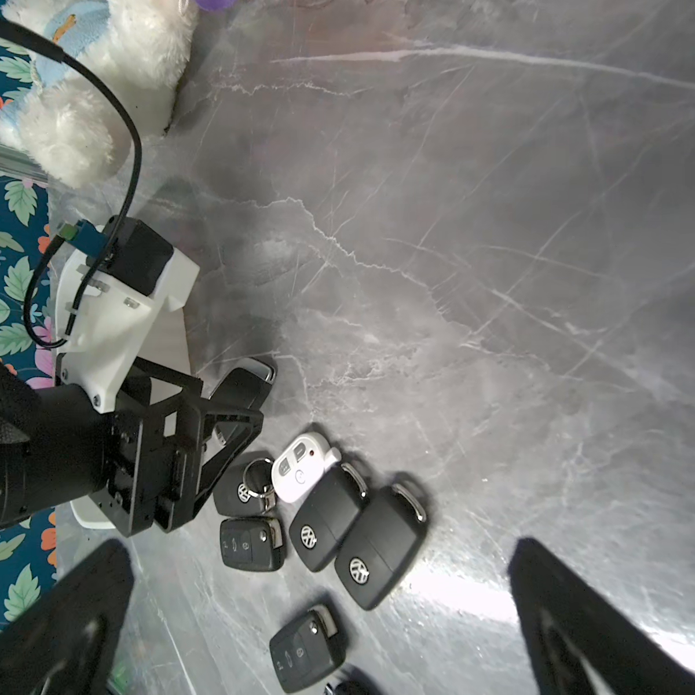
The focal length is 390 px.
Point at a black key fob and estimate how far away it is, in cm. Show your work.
Pixel: (386, 537)
Edges: (348, 591), (414, 497)
Apparent span = sqrt((414 - 348)^2 + (591 - 497)^2) = 115 px
True span: about 6.5 cm
Distance from the camera = focal length * true span / apparent span = 390 * 6.5 / 115 = 22.0 cm
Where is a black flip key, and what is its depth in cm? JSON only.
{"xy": [308, 653], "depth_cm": 24.1}
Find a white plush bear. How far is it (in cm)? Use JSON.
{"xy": [127, 37], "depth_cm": 29.0}
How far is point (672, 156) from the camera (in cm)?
14.8
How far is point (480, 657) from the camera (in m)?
0.189
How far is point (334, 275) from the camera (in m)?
0.253
